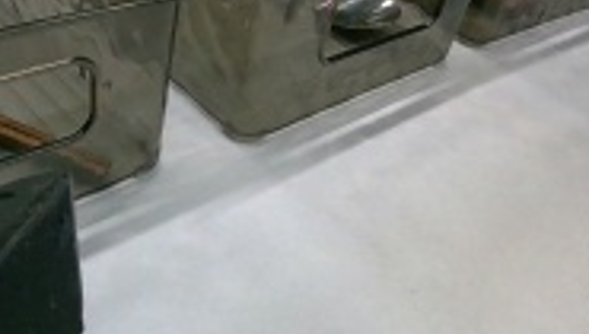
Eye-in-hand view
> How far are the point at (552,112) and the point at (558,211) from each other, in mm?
80 mm
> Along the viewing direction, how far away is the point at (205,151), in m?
0.279 m
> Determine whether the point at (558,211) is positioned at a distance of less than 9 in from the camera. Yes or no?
no
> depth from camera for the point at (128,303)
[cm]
21.7 cm
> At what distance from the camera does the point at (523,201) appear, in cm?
29.8 cm
